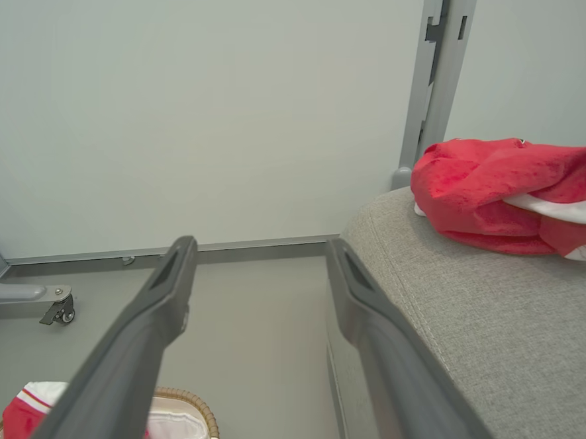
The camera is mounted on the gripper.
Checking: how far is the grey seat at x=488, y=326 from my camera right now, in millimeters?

About 242 millimeters

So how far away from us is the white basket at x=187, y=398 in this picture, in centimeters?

About 38 centimeters

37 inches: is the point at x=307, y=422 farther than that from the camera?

Nope

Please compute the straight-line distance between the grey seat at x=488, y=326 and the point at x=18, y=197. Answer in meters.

About 0.83 meters

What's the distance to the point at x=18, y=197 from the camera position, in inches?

About 24 inches

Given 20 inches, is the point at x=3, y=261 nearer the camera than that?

Nope

